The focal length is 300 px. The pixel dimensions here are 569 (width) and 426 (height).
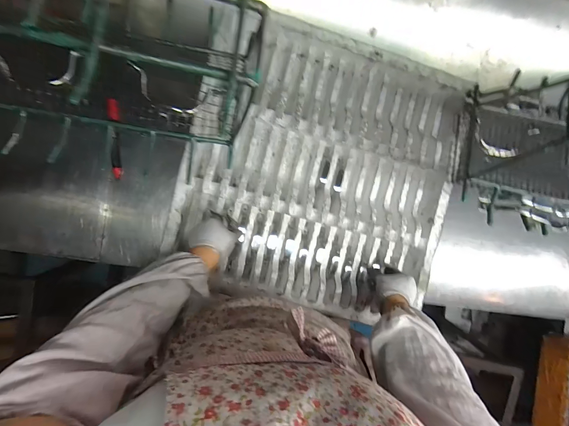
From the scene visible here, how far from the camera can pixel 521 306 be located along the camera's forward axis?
76.1 cm

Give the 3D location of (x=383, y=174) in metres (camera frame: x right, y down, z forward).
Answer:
(0.209, -0.082, 0.639)

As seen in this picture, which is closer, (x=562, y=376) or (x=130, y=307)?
(x=130, y=307)

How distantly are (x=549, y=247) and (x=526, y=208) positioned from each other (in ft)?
1.70

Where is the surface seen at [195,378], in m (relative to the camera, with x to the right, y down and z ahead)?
(-0.063, 0.117, 0.210)

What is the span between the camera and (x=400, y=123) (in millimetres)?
650

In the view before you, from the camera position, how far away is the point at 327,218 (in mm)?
598

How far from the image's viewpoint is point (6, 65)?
0.33 meters

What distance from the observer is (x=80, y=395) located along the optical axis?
262 mm

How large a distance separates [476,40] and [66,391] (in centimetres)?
96.1

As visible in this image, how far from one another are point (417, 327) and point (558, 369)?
56.7 centimetres

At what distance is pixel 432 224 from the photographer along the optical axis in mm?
628

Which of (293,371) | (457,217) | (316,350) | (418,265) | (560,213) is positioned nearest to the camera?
(293,371)

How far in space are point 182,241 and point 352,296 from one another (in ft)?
1.20

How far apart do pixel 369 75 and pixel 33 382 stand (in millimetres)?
701

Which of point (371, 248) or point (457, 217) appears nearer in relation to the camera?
point (371, 248)

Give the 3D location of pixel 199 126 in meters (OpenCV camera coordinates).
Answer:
(-0.158, -0.161, 0.554)

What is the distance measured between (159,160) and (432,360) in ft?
1.94

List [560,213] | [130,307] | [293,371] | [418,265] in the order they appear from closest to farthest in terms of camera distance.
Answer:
1. [293,371]
2. [130,307]
3. [560,213]
4. [418,265]

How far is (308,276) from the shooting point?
60.7 centimetres

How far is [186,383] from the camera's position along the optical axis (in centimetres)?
20.5

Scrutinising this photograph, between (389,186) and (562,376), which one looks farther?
(562,376)

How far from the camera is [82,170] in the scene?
0.60m
